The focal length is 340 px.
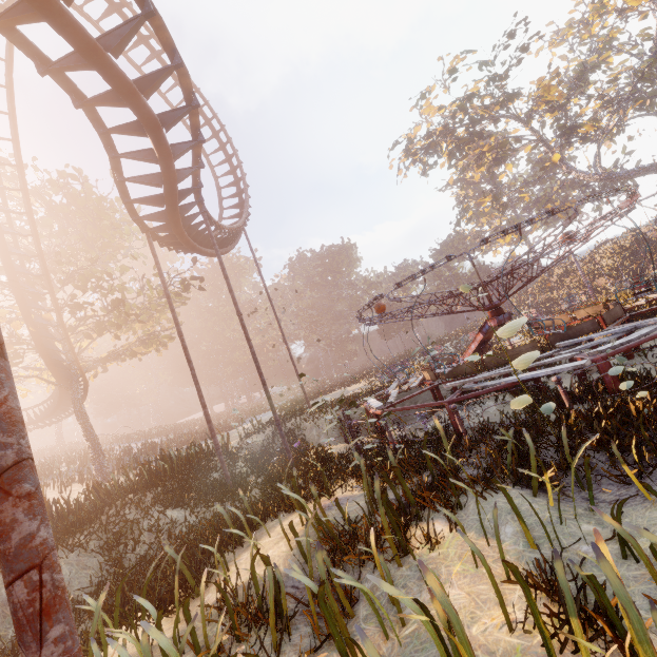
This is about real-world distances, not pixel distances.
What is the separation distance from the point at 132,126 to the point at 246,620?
30.7 feet

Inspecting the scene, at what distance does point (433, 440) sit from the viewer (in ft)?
26.4

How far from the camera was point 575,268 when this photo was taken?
38540 millimetres

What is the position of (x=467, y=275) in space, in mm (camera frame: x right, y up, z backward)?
(30455, 11605, -73812)

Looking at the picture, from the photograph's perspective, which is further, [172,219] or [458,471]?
[172,219]

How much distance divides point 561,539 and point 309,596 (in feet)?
9.60

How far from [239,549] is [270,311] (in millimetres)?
73475

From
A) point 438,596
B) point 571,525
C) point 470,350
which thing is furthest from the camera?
point 470,350

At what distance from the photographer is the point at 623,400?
5.66m

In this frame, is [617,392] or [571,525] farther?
[617,392]

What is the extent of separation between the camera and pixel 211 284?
69448 mm

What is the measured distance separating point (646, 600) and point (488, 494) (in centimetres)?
219

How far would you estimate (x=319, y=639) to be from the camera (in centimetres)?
364

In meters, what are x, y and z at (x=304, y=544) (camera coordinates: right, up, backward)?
(-0.42, -3.71, -5.83)

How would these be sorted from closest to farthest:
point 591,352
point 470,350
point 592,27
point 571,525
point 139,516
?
point 571,525, point 591,352, point 139,516, point 470,350, point 592,27

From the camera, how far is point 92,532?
27.5ft

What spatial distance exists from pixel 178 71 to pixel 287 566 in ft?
32.2

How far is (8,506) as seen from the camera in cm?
125

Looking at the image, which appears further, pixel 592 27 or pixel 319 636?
pixel 592 27

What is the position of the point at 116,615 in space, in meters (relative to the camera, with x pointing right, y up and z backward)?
(-3.25, -4.40, -5.22)

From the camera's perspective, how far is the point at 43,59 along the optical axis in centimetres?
593

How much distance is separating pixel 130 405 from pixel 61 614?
67800 millimetres

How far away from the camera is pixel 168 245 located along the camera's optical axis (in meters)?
13.2
